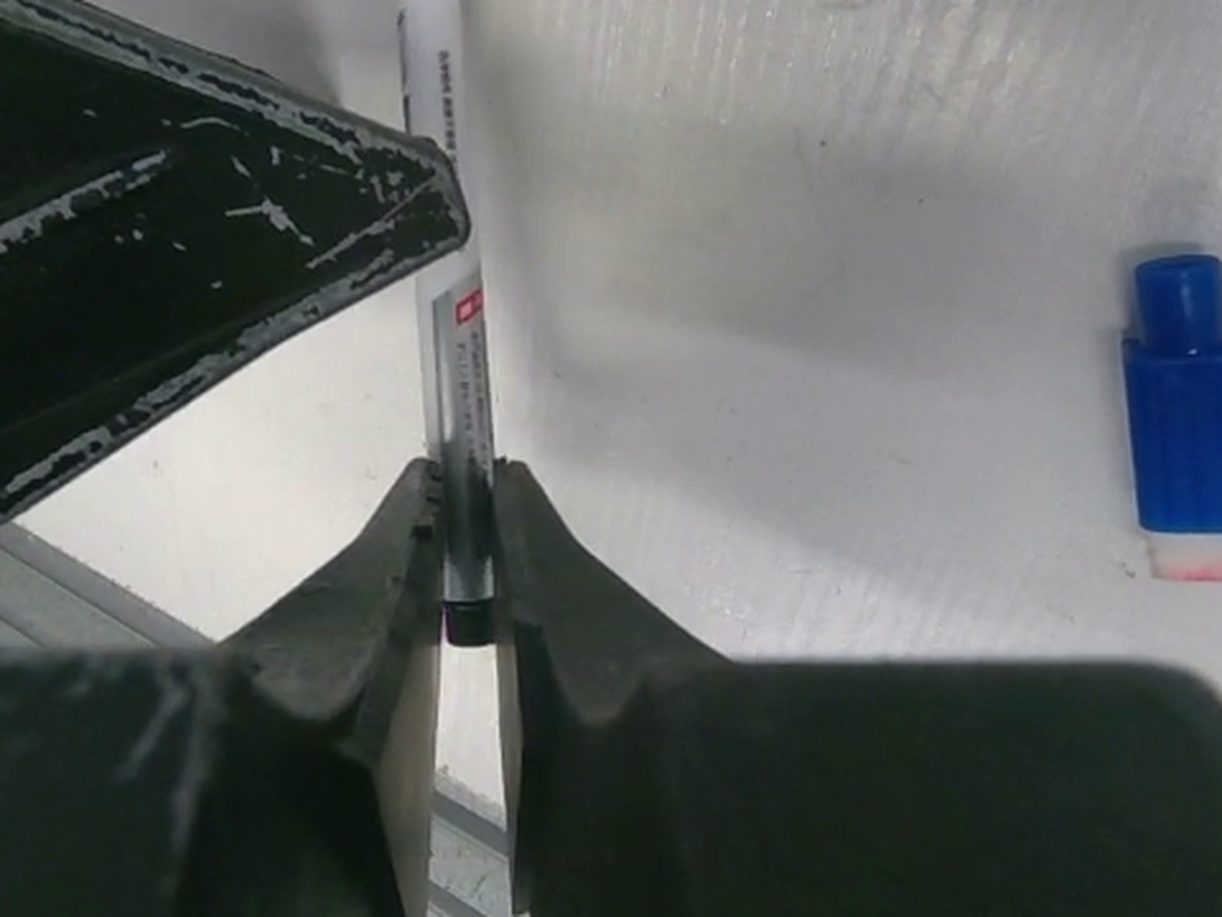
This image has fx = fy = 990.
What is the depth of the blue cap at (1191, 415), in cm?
12.2
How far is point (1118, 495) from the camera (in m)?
0.13
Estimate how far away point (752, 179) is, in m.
0.15
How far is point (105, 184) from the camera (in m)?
0.10
